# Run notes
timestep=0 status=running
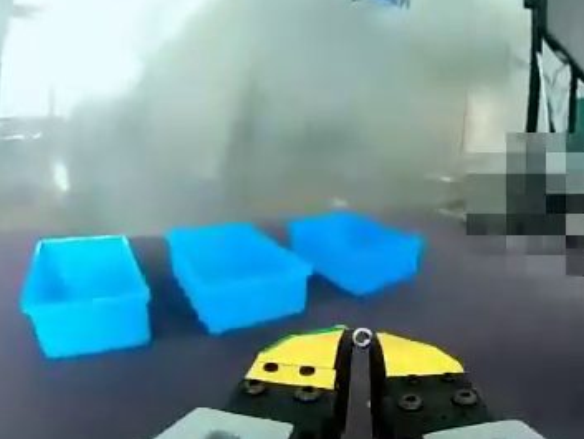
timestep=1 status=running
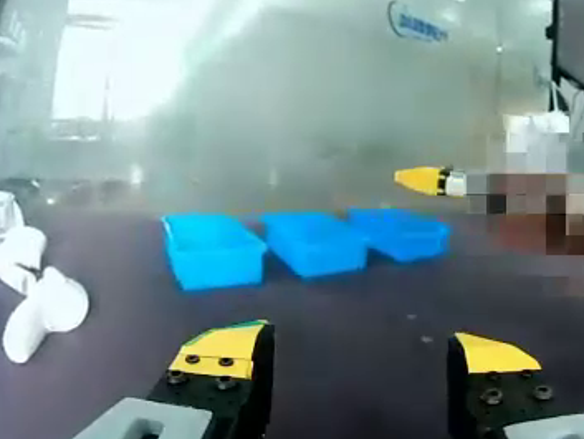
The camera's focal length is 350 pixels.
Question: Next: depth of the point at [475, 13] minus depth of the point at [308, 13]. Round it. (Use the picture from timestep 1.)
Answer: 18 cm

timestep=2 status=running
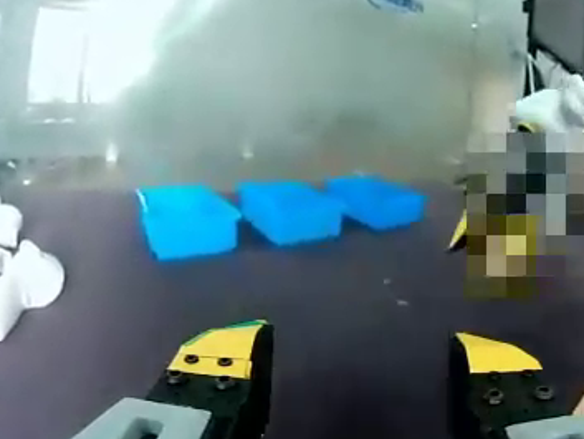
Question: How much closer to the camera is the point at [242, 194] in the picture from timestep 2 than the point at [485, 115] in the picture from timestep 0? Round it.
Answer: 43 cm

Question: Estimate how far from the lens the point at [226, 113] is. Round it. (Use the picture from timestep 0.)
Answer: 59 cm

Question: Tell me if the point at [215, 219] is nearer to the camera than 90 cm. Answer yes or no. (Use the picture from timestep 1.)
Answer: yes

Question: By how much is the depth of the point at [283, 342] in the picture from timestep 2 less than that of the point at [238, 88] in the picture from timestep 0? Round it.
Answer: 30 cm

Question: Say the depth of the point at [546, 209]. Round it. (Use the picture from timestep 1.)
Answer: 28 cm

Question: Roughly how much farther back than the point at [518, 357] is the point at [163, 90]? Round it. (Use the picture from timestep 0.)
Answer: 25 cm

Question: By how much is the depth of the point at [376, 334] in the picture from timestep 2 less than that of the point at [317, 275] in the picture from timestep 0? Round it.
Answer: 17 cm

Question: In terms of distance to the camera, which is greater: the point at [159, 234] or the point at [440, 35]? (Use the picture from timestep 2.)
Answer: the point at [440, 35]

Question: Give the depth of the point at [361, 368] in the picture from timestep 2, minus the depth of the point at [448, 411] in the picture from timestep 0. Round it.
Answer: 19 cm

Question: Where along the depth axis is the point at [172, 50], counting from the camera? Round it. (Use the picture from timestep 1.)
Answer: 61 cm

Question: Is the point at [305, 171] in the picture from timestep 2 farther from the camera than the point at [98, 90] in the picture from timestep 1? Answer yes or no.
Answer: yes

